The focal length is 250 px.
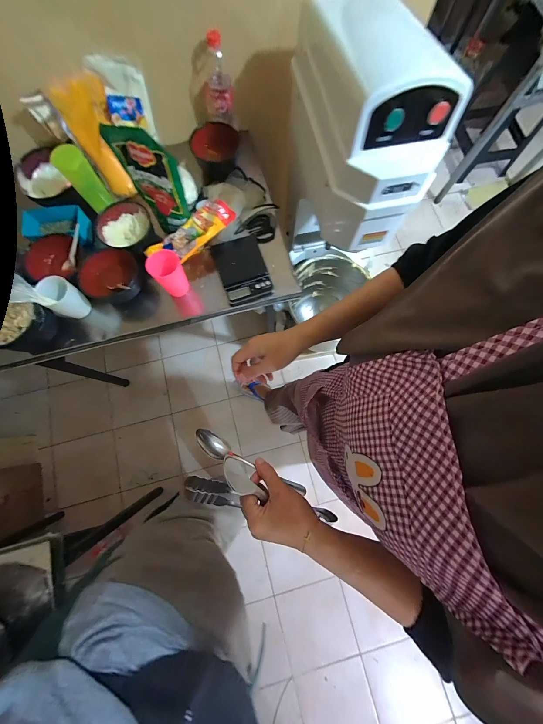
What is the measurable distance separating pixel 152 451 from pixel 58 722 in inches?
45.64

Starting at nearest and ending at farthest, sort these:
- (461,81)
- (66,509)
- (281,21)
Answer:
(461,81)
(281,21)
(66,509)

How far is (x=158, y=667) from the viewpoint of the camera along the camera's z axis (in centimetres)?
28.0

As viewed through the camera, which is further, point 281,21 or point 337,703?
point 337,703

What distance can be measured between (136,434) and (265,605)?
98.5cm

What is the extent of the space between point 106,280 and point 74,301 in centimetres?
9.4

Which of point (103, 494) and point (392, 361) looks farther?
point (103, 494)

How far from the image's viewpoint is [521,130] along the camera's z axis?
143.1 cm

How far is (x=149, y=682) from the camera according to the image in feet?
0.871

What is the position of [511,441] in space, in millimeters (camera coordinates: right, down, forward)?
(136, 45, 143)

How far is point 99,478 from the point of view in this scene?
1.420m

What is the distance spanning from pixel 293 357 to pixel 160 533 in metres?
0.414

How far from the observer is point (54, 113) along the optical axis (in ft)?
2.175

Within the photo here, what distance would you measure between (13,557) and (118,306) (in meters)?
0.622

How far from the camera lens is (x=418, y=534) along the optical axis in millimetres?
183

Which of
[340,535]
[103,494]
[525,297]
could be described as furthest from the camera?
[103,494]

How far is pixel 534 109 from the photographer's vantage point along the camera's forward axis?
1.349 meters

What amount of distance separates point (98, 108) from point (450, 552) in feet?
3.633

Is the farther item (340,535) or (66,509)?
(66,509)

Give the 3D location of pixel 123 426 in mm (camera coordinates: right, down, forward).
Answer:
(-749, 327, 1277)

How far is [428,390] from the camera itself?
0.187 metres

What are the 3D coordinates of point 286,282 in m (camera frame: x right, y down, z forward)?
(0.047, -0.249, 0.788)

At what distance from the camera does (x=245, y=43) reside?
893 millimetres
